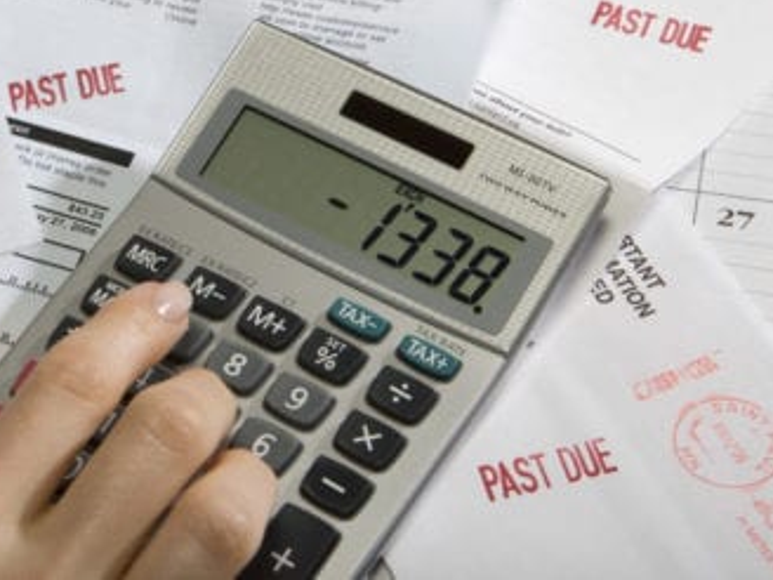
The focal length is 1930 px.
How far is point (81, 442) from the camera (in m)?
0.365
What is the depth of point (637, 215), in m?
0.428
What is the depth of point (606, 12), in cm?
45.1
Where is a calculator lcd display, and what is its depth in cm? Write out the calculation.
Location: (373, 220)
Edge pixels: (220, 142), (522, 293)
Span in pixels = sqrt((522 - 220)^2 + (293 - 142)^2) = 338 px
Physical span: about 7.0 cm
Distance from the camera = focal length * physical span / span in pixels = 1930 * 7.0 / 338 = 40.0 cm
